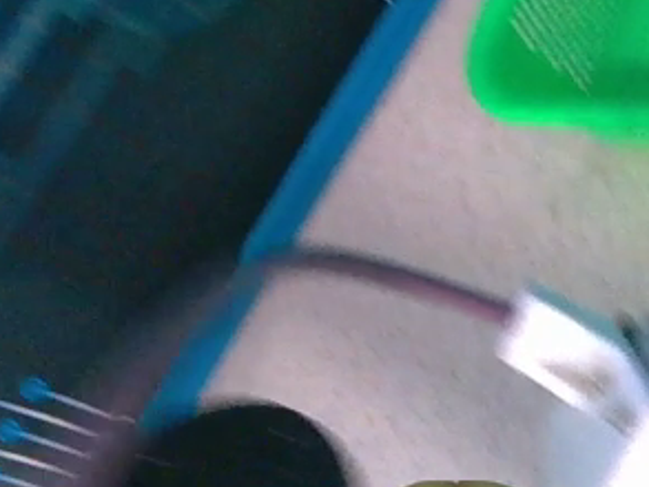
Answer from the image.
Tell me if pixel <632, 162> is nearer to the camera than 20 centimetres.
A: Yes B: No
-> B
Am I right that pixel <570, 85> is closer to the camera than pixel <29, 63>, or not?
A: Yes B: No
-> A
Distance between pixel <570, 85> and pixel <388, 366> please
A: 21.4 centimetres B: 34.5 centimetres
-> A
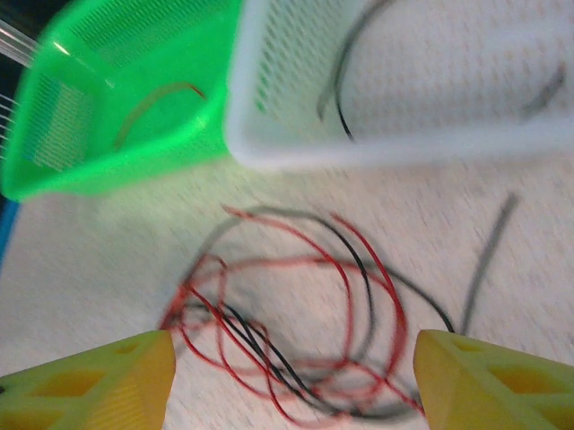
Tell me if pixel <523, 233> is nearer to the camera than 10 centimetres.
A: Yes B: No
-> B
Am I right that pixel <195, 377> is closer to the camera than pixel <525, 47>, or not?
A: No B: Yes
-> A
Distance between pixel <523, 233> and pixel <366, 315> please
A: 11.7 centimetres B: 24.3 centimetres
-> A
